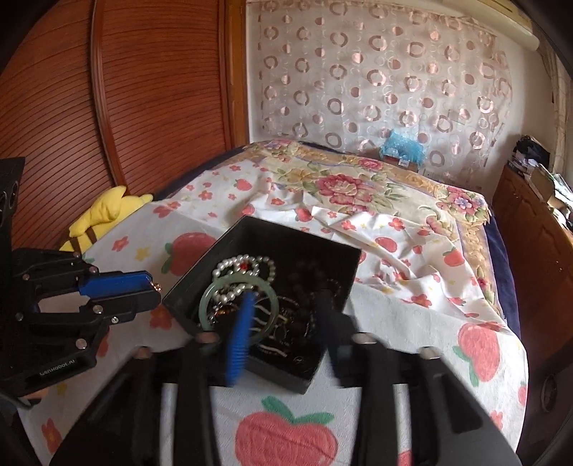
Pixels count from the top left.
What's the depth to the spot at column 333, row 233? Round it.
Depth: 70 cm.
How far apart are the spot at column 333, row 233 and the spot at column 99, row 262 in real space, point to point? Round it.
I get 63 cm.
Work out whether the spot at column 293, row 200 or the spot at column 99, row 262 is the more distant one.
My answer is the spot at column 293, row 200.
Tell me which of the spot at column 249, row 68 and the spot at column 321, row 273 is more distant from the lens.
That would be the spot at column 249, row 68.
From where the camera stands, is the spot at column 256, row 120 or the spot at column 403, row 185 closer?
Closer: the spot at column 403, row 185
